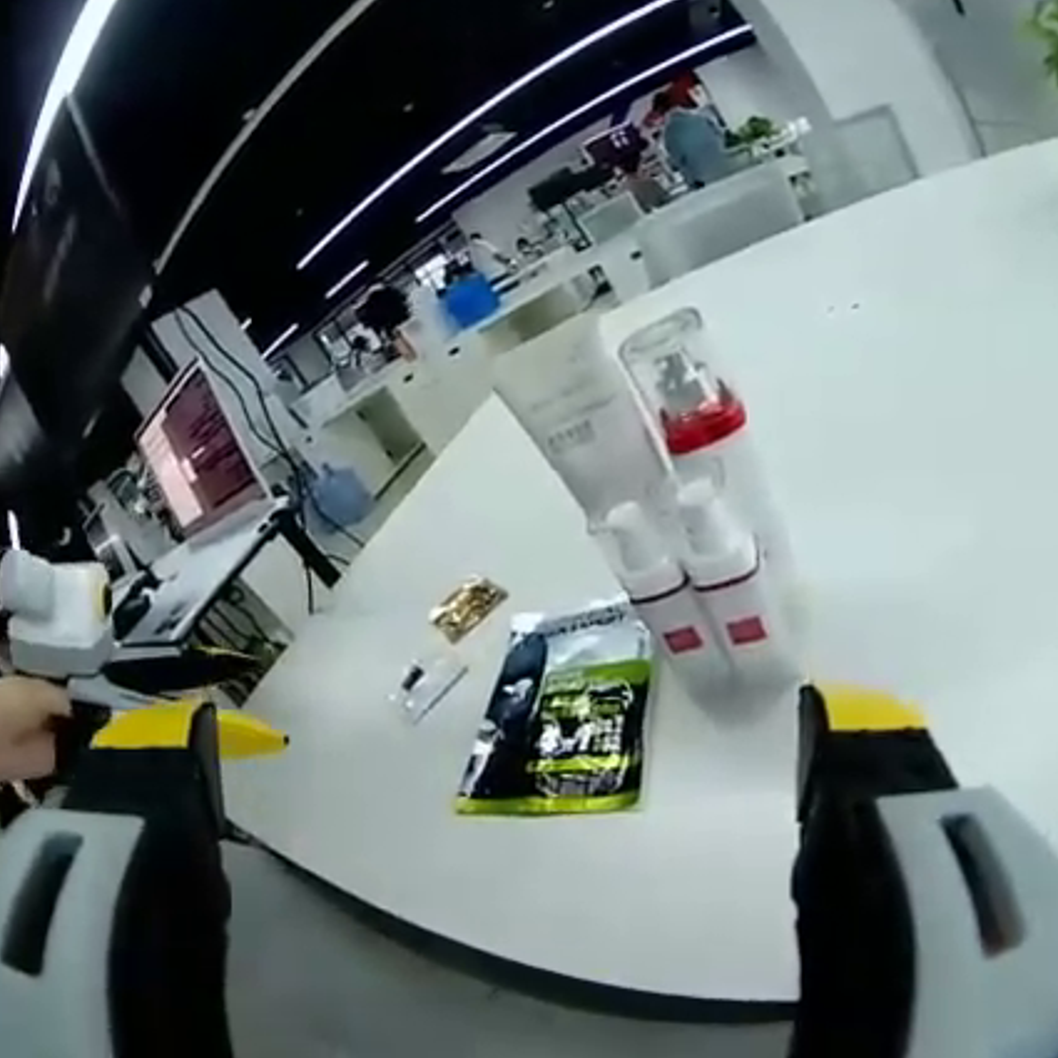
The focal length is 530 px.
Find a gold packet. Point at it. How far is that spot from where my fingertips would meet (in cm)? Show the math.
Where the fingertips would meet: pixel (548, 683), depth ≈ 12.8 cm
Gold packet: pixel (464, 606), depth ≈ 45.3 cm
Ahead = object depth − fingertip depth = 45.3 − 12.8 = 32.5 cm
Right of the fingertips ≈ -4.7 cm
Down from the fingertips ≈ 6.5 cm
Distance = √(ahead² + right² + down²) = √(32.5² + (-4.7)² + 6.5²) = 33.5 cm
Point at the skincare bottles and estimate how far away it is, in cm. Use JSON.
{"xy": [728, 591], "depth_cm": 18.6}
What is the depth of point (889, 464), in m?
0.27
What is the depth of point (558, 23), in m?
2.87
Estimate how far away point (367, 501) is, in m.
3.56
